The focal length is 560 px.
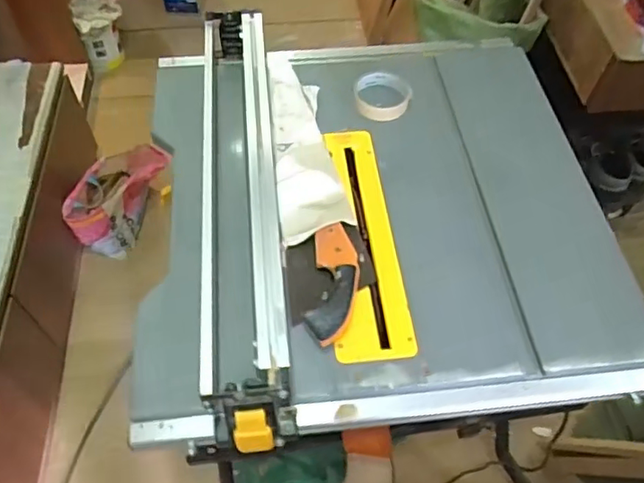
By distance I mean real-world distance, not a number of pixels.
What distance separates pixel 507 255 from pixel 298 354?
285mm

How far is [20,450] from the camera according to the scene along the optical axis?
1.257 m

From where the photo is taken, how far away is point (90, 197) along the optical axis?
162.4cm

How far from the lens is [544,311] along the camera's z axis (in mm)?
644

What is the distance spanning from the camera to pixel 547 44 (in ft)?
4.245

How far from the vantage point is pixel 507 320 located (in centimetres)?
66.6

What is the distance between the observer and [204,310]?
1.960 feet

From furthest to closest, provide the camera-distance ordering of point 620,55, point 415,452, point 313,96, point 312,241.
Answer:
point 415,452
point 620,55
point 313,96
point 312,241

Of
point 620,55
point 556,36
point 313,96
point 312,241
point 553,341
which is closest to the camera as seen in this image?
point 553,341

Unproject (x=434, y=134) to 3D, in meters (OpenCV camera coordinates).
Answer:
(0.161, -0.153, 0.801)

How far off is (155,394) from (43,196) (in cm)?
101.1

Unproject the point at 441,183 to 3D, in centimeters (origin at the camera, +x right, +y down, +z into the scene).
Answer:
(16.4, -7.9, 76.7)

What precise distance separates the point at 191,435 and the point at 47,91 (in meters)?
1.200

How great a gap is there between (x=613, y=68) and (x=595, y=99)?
0.312 ft

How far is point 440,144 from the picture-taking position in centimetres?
79.2

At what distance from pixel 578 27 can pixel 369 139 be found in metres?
0.724

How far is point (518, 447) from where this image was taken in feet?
4.747

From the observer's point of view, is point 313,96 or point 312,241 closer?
point 312,241

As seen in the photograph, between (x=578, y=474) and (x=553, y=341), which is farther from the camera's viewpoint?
(x=578, y=474)

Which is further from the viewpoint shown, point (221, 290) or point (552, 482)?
point (552, 482)

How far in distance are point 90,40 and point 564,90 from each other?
1.526 meters

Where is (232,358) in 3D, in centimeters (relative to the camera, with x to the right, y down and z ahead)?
(-10.0, 12.9, 62.3)

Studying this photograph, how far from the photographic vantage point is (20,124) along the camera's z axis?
139.3 centimetres
